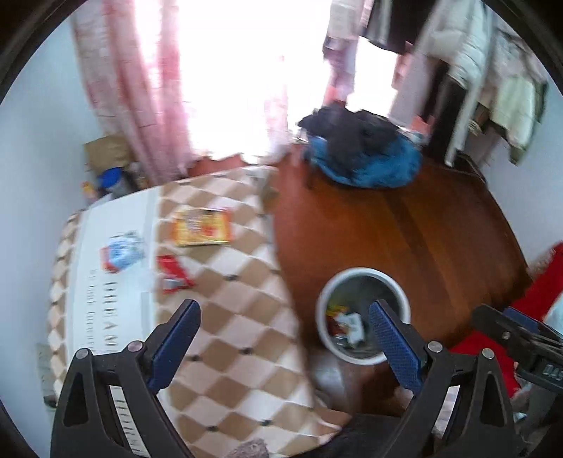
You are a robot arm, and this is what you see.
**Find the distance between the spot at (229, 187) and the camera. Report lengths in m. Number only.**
0.440

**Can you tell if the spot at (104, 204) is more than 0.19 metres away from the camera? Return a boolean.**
True

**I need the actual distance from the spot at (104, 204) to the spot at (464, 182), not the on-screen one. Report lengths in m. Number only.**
2.019

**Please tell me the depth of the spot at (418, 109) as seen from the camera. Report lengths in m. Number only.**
0.693

